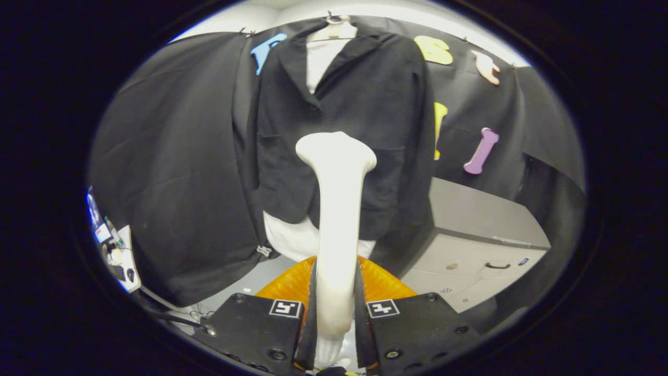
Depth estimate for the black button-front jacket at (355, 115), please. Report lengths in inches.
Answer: 10.6
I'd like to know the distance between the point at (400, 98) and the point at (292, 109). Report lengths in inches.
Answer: 8.4
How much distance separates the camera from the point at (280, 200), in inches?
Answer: 15.5
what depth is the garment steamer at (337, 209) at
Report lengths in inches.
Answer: 5.4
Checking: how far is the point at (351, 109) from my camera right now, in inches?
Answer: 10.5
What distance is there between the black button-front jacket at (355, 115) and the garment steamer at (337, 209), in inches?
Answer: 8.5
